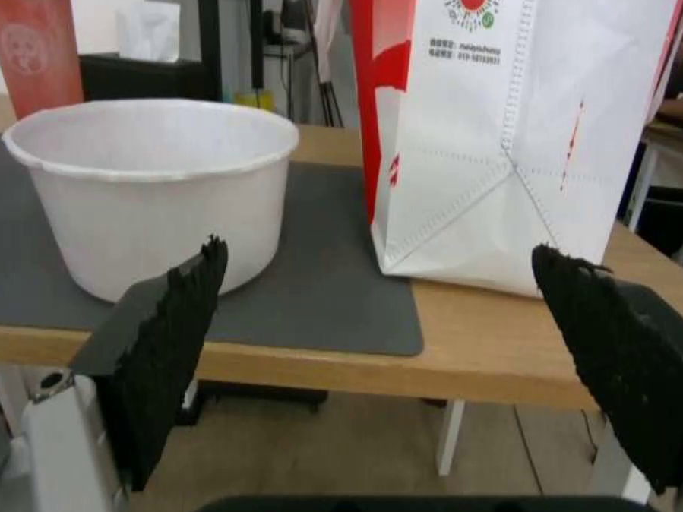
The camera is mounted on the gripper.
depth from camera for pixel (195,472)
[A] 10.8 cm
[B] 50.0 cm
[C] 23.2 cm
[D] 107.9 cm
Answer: D
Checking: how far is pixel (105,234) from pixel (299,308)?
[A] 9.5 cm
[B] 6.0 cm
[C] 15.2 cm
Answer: C
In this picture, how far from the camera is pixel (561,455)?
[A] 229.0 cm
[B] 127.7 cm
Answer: B
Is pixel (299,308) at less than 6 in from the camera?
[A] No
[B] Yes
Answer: A
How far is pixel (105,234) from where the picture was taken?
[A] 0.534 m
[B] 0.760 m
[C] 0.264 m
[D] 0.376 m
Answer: C
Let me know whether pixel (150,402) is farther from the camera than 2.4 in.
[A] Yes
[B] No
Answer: A
